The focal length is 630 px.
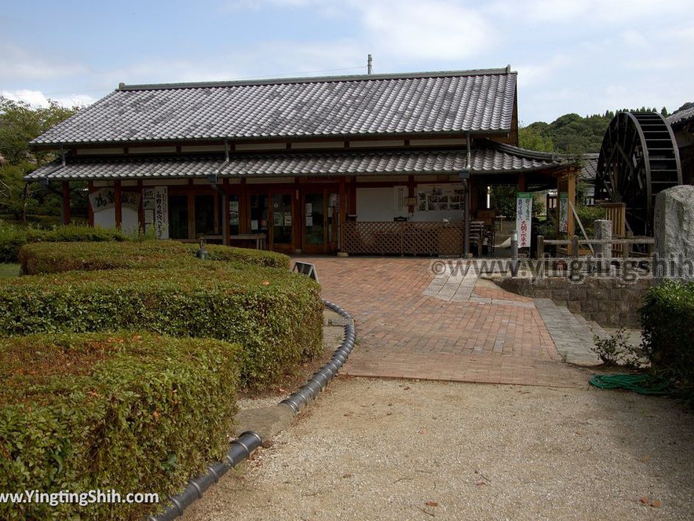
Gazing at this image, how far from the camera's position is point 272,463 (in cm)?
422

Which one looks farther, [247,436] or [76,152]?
[76,152]

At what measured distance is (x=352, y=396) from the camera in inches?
230

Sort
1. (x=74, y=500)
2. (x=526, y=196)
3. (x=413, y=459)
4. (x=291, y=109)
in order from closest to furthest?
(x=74, y=500)
(x=413, y=459)
(x=526, y=196)
(x=291, y=109)

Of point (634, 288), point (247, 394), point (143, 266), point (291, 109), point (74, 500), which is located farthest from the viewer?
point (291, 109)

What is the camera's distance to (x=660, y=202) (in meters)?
7.72

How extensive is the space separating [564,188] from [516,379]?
1272cm

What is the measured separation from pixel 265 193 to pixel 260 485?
692 inches

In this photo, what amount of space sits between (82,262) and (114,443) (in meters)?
6.91

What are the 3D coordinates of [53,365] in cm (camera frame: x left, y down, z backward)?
(159, 57, -347)

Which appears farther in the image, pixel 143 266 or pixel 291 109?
pixel 291 109

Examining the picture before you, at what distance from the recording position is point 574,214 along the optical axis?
16.9 meters

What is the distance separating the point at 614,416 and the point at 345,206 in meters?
14.8

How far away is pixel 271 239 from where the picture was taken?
21.0 metres

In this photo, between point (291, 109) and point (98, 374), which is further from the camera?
point (291, 109)

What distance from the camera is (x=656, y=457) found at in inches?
172

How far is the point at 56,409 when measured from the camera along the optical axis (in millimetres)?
2686

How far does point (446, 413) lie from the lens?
531 centimetres

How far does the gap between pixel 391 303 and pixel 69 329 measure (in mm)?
6626

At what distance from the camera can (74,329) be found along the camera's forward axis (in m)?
5.57

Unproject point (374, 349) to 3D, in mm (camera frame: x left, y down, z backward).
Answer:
(-348, 1104, -7874)

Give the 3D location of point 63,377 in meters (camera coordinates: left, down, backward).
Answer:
(1.38, 0.57, -3.13)

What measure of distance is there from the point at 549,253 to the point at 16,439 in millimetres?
15877
